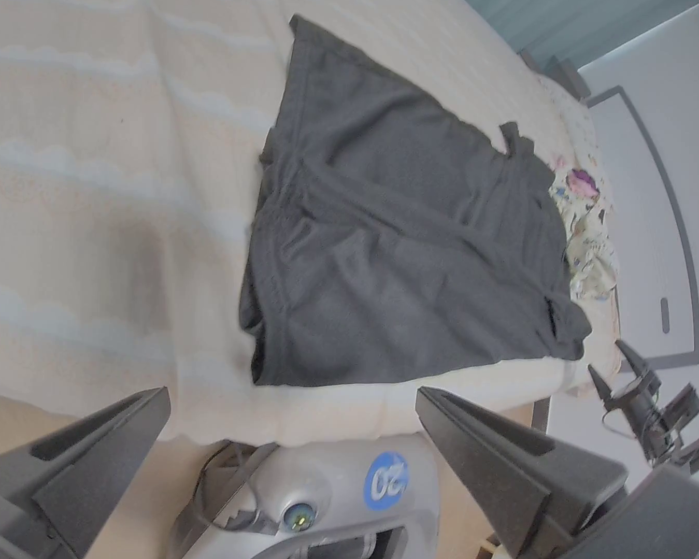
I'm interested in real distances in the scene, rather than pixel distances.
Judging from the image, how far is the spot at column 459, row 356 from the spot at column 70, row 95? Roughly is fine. ~33 cm
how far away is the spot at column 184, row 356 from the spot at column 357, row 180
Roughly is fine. ~15 cm
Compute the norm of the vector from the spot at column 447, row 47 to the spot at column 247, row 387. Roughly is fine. ~61 cm
